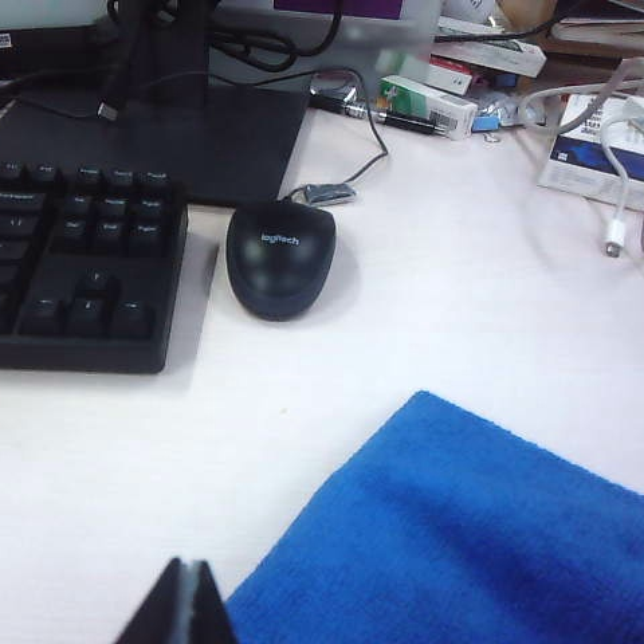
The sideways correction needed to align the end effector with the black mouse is 24 millimetres to the right.
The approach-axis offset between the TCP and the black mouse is 241 millimetres.
